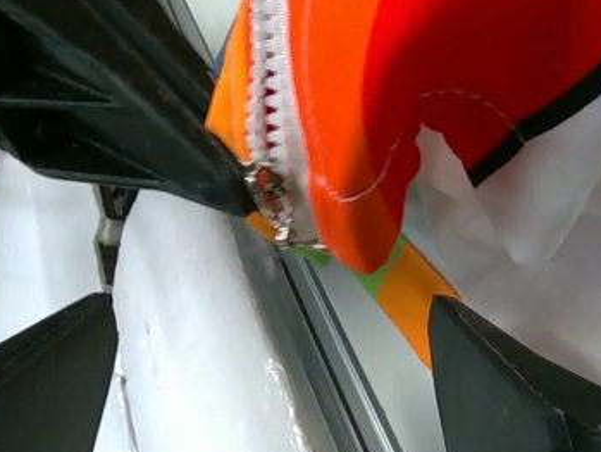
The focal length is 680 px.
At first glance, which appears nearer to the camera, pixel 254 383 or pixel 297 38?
pixel 297 38

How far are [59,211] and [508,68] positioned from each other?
489 mm

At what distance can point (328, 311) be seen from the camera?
234mm

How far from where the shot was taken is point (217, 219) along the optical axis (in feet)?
0.984

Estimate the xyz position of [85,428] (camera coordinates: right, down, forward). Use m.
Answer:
(-0.041, 0.038, 0.127)

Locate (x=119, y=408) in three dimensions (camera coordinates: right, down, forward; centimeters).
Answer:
(-10.4, 10.4, 38.6)

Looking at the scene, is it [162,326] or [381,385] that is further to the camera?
[162,326]

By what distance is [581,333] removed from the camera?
0.147 m

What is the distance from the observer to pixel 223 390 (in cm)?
27.5

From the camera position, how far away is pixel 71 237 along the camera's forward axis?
504 mm

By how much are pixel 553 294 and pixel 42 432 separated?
0.111m

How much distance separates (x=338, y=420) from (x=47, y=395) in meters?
0.132

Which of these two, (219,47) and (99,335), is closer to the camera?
(99,335)

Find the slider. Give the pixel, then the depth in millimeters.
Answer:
(272, 202), 142 millimeters

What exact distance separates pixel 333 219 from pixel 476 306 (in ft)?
0.210

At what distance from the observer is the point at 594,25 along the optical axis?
0.333 ft

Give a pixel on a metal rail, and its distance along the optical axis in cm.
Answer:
[371,420], 20.9 cm

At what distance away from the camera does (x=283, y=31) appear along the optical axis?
0.393ft

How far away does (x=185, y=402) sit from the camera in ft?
1.000
